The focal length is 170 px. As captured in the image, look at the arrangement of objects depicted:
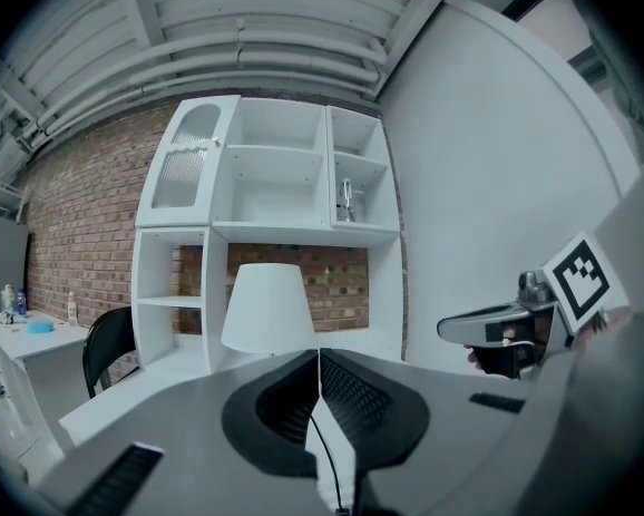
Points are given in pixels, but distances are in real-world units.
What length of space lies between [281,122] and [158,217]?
2.343ft

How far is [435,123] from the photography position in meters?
0.689

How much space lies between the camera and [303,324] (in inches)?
12.33

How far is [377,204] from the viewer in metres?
0.757

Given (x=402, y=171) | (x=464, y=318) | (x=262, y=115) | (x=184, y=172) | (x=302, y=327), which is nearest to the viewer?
(x=464, y=318)

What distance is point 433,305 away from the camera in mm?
784

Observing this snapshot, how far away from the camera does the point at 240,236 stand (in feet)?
1.989

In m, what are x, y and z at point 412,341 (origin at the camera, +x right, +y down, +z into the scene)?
(0.561, 0.509, 0.903)

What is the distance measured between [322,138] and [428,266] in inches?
32.40

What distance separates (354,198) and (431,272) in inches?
22.49

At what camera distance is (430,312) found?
80.2cm

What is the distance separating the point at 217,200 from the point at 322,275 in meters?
0.580

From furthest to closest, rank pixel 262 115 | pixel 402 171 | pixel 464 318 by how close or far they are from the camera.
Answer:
1. pixel 402 171
2. pixel 262 115
3. pixel 464 318

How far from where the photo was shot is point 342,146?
0.896 meters

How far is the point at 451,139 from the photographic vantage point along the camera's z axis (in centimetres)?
62.1

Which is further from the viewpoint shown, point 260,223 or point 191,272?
point 191,272

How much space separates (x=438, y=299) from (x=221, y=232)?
40.45 inches

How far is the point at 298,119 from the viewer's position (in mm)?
701

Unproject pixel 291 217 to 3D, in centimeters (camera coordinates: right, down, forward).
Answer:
(-14.5, -19.3, 78.3)

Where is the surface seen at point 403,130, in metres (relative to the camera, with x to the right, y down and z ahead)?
(0.561, -0.861, 0.931)

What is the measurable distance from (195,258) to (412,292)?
3.967ft

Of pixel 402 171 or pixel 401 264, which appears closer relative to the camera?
pixel 401 264

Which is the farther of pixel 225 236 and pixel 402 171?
pixel 402 171
